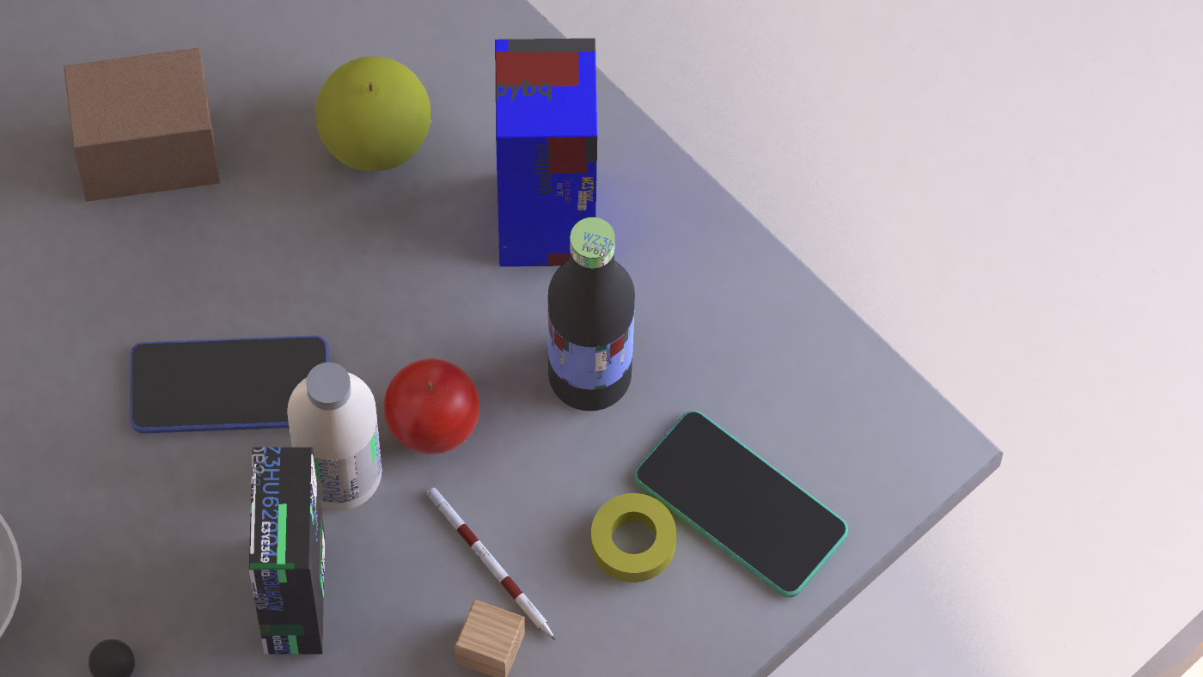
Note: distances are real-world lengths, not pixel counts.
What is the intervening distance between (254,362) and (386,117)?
0.20 meters

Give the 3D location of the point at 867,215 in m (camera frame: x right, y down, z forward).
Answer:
(0.247, -0.115, 4.044)

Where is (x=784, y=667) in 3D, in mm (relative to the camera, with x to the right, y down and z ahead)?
(163, 292, 3867)

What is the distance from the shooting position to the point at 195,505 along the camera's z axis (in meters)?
3.08

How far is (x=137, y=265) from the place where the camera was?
3156 millimetres

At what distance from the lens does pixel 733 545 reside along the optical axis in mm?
3065

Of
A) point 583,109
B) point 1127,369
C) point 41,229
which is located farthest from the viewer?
point 1127,369

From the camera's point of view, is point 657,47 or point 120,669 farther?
point 657,47

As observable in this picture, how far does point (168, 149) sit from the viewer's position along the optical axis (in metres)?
3.12

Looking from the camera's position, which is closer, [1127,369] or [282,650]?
[282,650]

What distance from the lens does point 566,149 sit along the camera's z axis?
2.98m

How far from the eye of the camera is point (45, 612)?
3.05 m

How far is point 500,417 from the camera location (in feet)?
10.21

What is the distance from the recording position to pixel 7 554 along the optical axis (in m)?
3.03

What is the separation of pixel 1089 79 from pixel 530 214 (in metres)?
1.16

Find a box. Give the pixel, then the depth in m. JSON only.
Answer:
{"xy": [141, 124], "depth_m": 3.100}

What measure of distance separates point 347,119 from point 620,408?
0.29 meters

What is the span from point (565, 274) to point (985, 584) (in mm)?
1036
